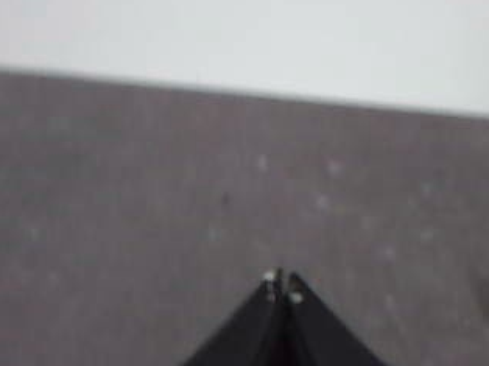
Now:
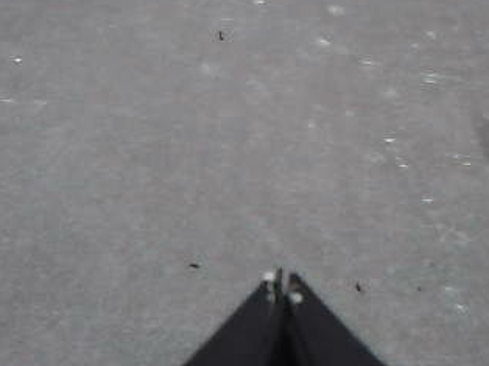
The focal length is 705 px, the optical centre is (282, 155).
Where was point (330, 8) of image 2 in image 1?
[330, 168]
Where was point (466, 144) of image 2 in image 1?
[463, 303]
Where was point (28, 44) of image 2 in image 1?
[45, 216]
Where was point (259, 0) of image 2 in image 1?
[262, 163]
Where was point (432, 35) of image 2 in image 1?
[426, 190]
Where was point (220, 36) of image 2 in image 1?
[225, 200]
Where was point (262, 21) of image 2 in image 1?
[265, 183]
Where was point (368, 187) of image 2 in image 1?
hidden
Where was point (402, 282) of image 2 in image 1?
out of view
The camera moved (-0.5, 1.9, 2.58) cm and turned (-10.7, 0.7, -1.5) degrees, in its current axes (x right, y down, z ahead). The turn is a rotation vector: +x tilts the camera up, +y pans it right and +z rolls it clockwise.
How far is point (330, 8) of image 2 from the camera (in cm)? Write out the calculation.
Same point in image 1: (330, 168)
Lens distortion: small
Without the rotation = (330, 168) rotated by (10.7, -0.7, 1.5) degrees = (323, 36)
Parallax in y = 36 - 8 = 28 px
Pixels from centre = 36 - 155 = -119 px
Depth = (focal length · move down - pixels from centre · move ahead) / parallax = (705 · 1.9 - (-119) · 2.58) / 28 = (1339.5 - (-307.02)) / 28 = 1646.52 / 28 = 58.8 cm
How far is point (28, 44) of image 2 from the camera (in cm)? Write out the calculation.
Same point in image 1: (45, 216)
Lens distortion: small
Without the rotation = (45, 216) rotated by (10.7, -0.7, 1.5) degrees = (35, 78)
Parallax in y = 78 - 44 = 34 px
Pixels from centre = 78 - 155 = -77 px
Depth = (focal length · move down - pixels from centre · move ahead) / parallax = (705 · 1.9 - (-77) · 2.58) / 34 = (1339.5 - (-198.66)) / 34 = 1538.16 / 34 = 45.2 cm
